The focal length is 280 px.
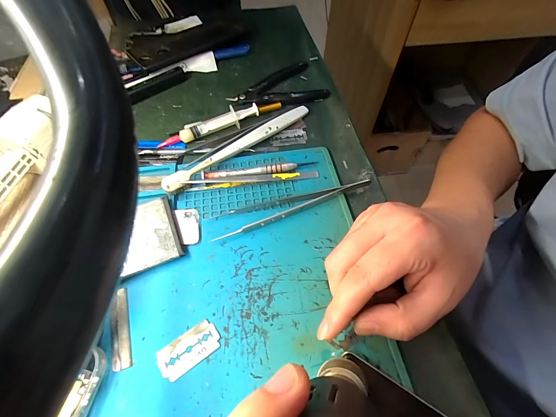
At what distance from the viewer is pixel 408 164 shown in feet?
3.986

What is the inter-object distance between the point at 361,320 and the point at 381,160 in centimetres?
109.6

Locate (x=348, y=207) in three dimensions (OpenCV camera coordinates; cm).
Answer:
(6.6, -0.1, 25.9)

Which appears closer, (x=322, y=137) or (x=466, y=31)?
(x=322, y=137)

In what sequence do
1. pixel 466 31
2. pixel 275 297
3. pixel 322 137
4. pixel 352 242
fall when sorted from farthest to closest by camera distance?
pixel 466 31
pixel 322 137
pixel 275 297
pixel 352 242

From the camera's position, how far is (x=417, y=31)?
63.8 centimetres

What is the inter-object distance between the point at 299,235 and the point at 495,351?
21.9 centimetres

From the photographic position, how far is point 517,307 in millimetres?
271

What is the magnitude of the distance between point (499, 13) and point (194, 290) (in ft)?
2.963

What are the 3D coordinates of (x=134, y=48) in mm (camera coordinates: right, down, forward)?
(-209, -234, 405)

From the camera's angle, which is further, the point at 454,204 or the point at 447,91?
the point at 447,91

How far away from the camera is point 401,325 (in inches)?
6.49

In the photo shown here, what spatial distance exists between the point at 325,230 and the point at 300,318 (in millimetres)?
78

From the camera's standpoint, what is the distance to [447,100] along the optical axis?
1.154 m

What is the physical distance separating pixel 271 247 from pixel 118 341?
0.131 metres

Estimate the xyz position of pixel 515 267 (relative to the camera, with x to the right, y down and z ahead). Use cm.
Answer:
(24.5, 6.1, 28.6)

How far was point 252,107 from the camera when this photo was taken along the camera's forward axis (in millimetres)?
313

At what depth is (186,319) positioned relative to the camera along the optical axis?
207mm

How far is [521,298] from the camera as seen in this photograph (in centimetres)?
27.2

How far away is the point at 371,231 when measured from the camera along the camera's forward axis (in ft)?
0.588

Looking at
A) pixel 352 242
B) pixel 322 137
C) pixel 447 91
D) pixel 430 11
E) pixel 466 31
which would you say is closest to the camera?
pixel 352 242

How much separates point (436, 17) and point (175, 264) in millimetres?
756
